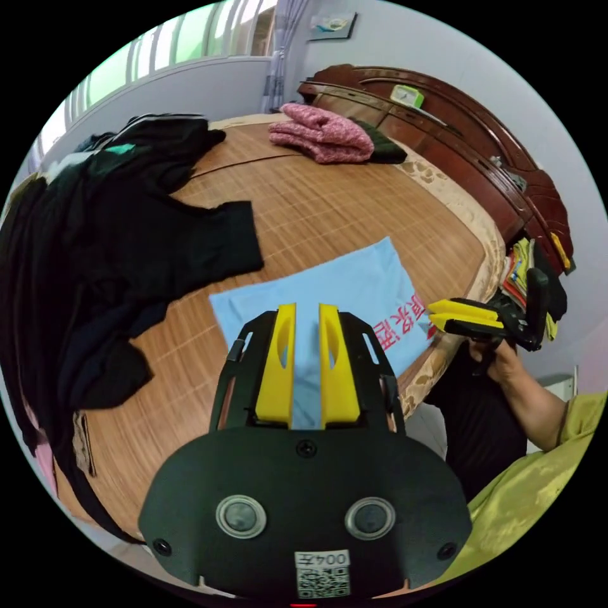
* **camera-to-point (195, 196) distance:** 41.6 cm
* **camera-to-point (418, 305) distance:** 34.1 cm
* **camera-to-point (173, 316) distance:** 28.3 cm
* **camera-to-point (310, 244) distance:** 39.1 cm
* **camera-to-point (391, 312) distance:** 32.8 cm
